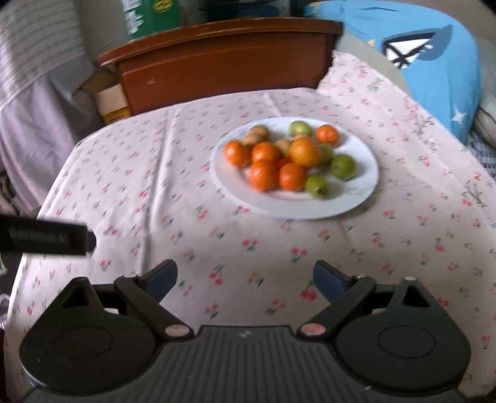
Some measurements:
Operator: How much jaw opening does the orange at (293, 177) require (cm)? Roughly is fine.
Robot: 3
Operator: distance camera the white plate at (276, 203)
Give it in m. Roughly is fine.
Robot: 0.23
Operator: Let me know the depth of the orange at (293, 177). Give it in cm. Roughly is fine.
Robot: 23
